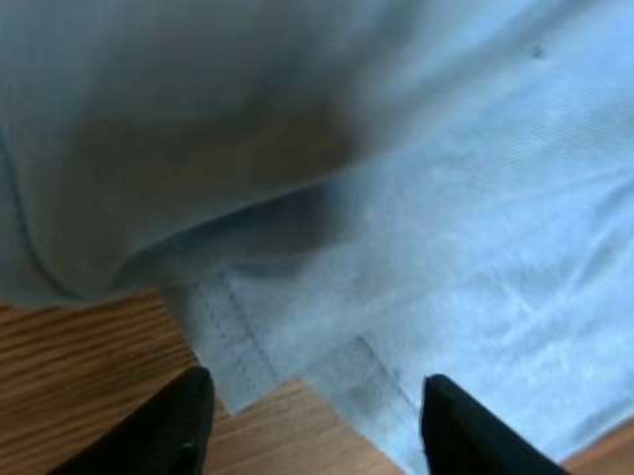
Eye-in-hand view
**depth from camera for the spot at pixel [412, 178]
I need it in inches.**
4.4

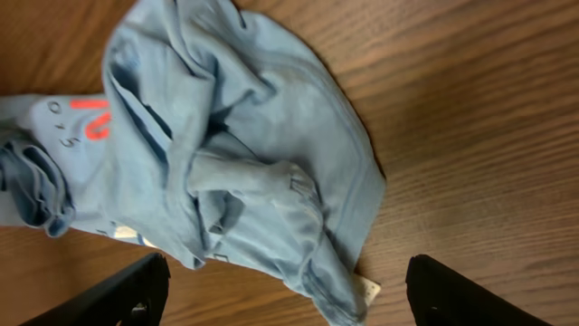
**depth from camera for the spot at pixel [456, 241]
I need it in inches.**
7.7

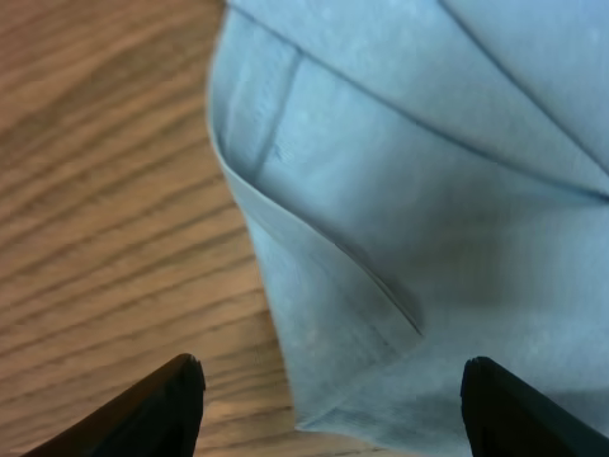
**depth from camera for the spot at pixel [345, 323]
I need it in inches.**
4.9

